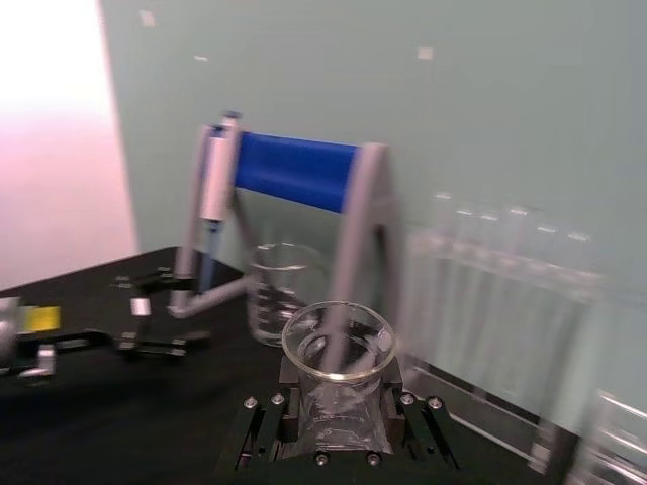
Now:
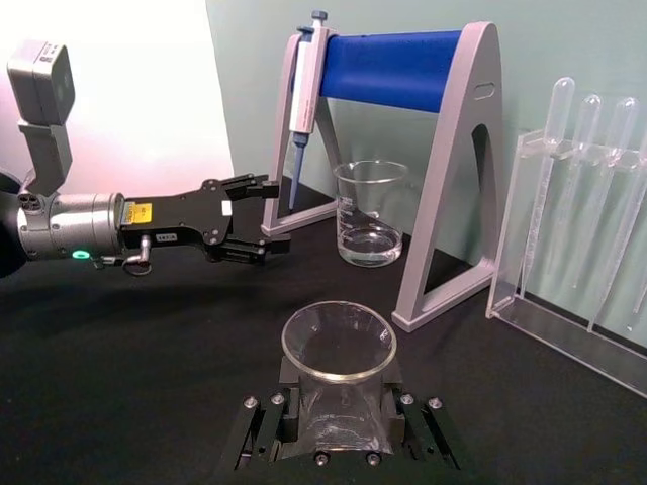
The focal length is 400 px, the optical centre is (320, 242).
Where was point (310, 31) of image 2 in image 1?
[223, 128]
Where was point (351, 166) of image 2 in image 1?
[264, 249]
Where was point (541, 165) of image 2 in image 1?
[429, 260]
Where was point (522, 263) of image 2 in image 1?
[420, 339]
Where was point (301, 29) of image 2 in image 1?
[214, 126]
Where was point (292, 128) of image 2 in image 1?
[204, 215]
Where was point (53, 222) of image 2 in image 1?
out of view
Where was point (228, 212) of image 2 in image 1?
[142, 311]
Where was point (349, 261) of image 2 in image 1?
[264, 342]
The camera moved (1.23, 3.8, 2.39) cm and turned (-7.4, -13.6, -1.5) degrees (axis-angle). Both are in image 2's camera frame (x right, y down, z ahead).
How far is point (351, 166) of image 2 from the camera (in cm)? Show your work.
Same point in image 1: (264, 249)
Lens distortion: small
Corrected for the turn = (264, 249) rotated by (7.4, 13.6, 1.5) degrees = (360, 197)
Parallax in y = 197 - 166 = 31 px
Pixels from centre = 197 - 242 = -45 px
Depth = (focal length × move down - pixels from centre × move ahead) / parallax = (400 × 3.8 - (-45) × 2.39) / 31 = (1520 - (-107.55)) / 31 = 1627.55 / 31 = 52.5 cm
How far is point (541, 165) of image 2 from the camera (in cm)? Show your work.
Same point in image 1: (429, 260)
Lens distortion: small
Corrected for the turn = (429, 260) rotated by (7.4, 13.6, 1.5) degrees = (541, 212)
Parallax in y = 212 - 165 = 47 px
Pixels from centre = 212 - 242 = -30 px
Depth = (focal length × move down - pixels from centre × move ahead) / parallax = (400 × 3.8 - (-30) × 2.39) / 47 = (1520 - (-71.7)) / 47 = 1591.7 / 47 = 33.9 cm
